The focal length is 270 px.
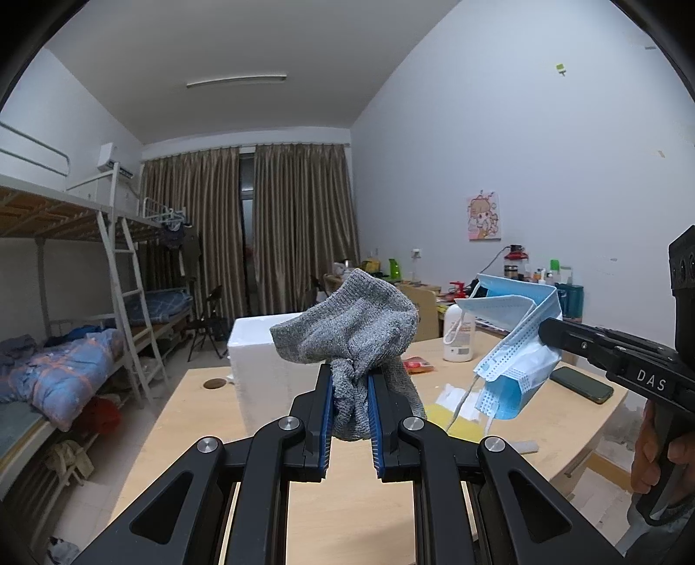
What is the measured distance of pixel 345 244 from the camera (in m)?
3.869

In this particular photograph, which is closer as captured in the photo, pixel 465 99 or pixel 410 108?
pixel 465 99

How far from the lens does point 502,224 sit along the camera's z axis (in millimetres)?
1351

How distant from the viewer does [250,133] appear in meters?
3.237

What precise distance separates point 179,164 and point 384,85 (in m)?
3.020

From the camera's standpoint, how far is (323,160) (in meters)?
3.600

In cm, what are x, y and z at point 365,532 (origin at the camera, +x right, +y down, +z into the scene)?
(1.6, 23.3, 19.6)

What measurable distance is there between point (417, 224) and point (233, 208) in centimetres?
255.3

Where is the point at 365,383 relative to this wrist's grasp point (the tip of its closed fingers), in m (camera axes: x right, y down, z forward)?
(0.007, -0.001, -0.022)

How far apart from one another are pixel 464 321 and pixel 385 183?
260.3 centimetres

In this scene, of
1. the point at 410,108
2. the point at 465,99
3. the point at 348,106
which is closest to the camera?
the point at 465,99

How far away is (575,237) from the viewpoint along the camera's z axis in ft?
2.922

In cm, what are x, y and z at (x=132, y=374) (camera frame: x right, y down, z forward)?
(-157.5, 52.8, 142.1)

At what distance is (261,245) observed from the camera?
3519mm

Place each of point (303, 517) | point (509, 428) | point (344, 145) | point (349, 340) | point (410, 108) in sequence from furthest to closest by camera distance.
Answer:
point (344, 145) > point (410, 108) > point (509, 428) > point (303, 517) > point (349, 340)

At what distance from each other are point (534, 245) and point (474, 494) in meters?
1.488

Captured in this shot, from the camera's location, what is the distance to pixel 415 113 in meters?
1.975

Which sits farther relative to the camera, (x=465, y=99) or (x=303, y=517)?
(x=465, y=99)

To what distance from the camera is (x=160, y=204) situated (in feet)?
9.012

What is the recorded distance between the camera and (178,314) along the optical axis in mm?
2739

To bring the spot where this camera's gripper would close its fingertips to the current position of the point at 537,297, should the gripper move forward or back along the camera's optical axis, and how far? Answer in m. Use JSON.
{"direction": "forward", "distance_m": 0.034}

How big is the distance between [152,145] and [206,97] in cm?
147.1

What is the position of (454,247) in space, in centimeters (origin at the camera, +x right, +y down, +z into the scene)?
(77.0, -40.3, 182.2)

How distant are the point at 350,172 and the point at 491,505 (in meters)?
4.261

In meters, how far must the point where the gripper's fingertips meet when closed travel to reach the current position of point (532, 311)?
0.136

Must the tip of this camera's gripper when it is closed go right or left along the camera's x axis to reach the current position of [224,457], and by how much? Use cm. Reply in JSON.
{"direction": "left", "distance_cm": 3.5}

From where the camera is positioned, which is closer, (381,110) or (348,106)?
(381,110)
